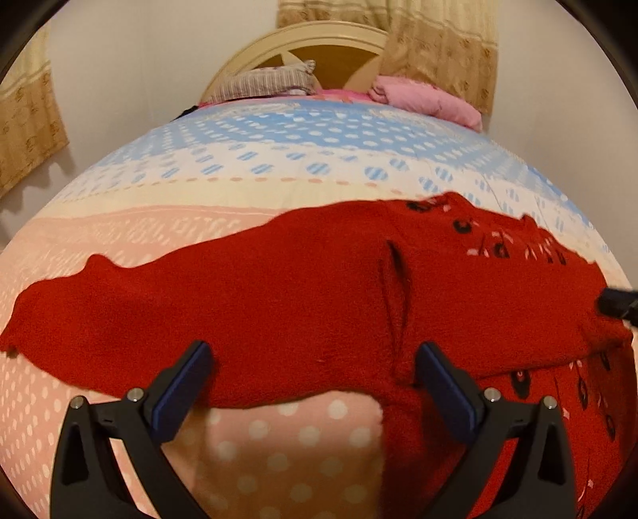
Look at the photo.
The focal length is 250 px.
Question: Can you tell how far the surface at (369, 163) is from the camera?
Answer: 0.303 m

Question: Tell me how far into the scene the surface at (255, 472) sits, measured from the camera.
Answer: 0.077 m

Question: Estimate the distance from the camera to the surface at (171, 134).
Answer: 0.556 m

